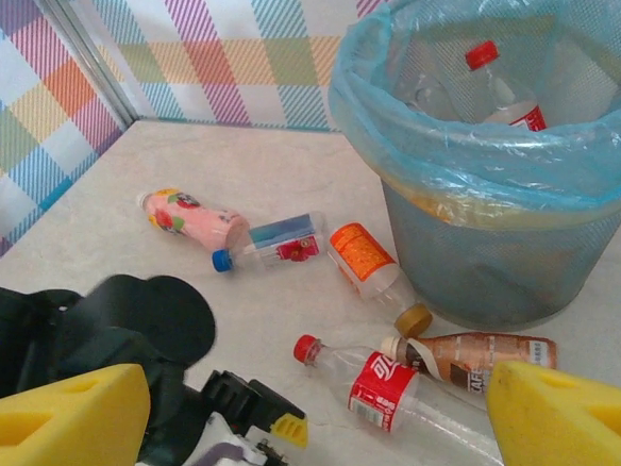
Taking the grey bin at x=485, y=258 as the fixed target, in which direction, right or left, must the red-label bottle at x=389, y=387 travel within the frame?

Right

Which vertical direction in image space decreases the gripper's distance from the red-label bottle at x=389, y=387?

Down

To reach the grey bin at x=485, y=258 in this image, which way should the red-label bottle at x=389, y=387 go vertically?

Up

